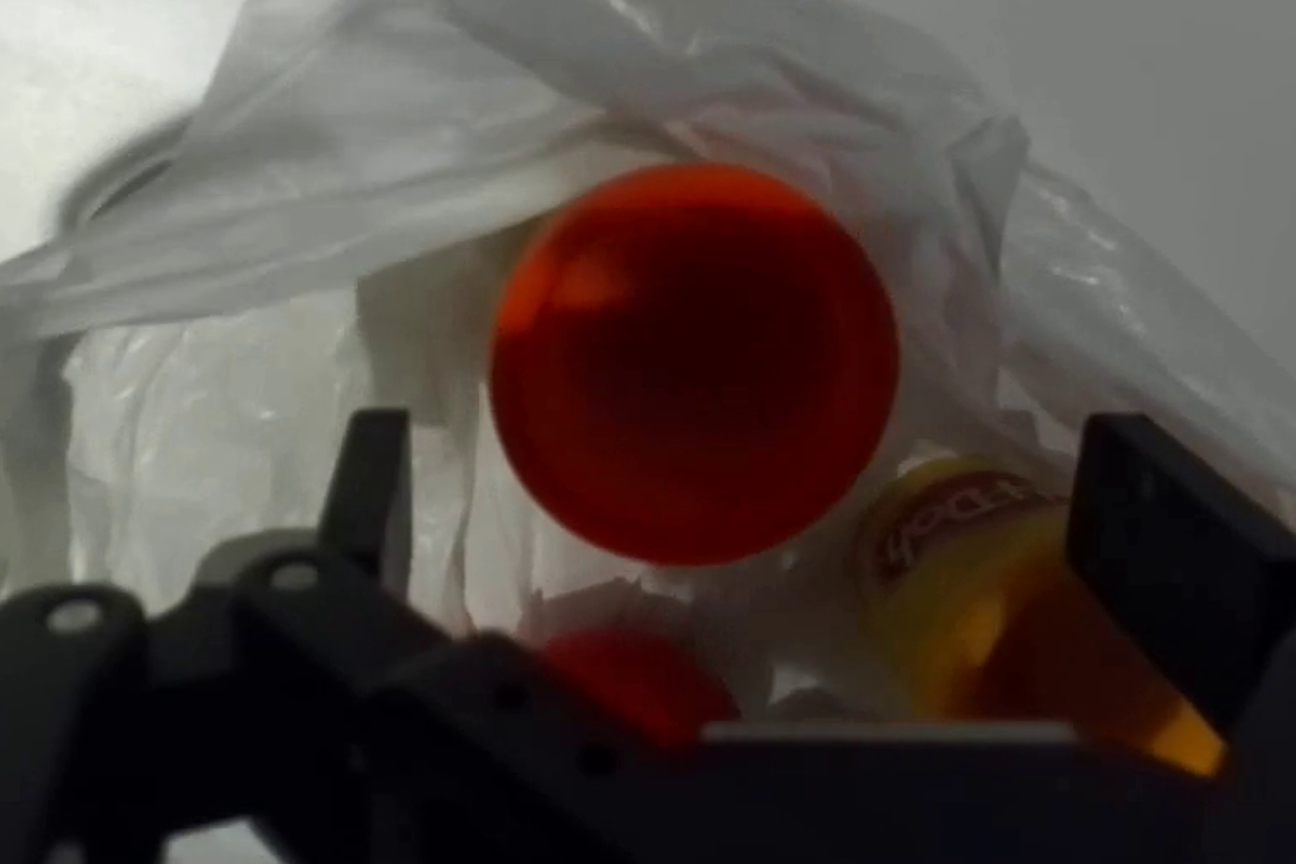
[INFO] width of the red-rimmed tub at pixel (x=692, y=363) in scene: 5 centimeters.
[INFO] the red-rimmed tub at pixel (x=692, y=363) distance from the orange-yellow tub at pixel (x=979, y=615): 6 centimeters.
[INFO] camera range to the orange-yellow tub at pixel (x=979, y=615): 17 centimeters.
